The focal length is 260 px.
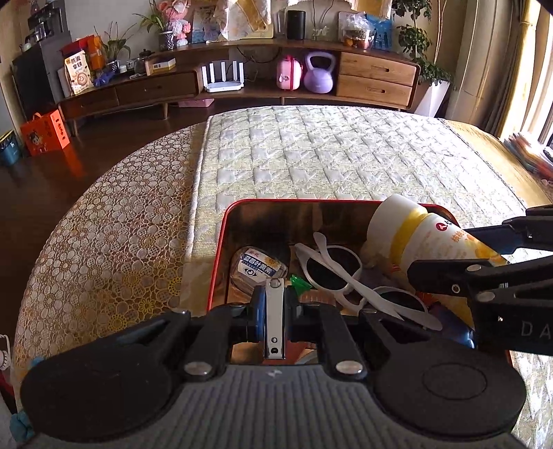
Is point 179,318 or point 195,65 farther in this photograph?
point 195,65

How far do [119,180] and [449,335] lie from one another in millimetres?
396

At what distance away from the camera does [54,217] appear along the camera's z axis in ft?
3.11

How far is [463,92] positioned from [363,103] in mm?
783

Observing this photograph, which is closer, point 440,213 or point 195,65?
point 440,213

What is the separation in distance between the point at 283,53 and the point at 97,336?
1.72 m

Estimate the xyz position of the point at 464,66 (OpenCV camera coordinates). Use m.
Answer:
(1.299, -1.121, 1.129)

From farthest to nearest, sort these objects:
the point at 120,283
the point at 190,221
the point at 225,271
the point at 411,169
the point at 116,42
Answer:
the point at 116,42, the point at 411,169, the point at 190,221, the point at 120,283, the point at 225,271

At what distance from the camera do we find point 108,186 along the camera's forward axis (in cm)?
30.2

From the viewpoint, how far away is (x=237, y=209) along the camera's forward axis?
18.0 cm

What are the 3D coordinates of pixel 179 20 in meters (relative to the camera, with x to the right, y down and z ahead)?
(-0.616, -1.368, 1.183)

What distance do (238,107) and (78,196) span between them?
113.6 centimetres

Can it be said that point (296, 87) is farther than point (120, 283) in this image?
Yes

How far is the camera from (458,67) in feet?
3.88

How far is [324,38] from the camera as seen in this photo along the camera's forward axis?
1378mm

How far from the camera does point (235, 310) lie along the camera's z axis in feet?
0.33

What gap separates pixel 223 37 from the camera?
1279 millimetres

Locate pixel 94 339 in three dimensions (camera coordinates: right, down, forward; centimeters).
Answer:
(-15.4, 9.4, 16.8)

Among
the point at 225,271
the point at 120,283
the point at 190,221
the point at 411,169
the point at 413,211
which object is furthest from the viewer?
the point at 411,169

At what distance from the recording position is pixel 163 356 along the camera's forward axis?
60 millimetres

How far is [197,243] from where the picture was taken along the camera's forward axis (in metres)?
0.23

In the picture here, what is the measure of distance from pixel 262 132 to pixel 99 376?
0.36m

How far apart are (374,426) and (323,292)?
0.14 meters
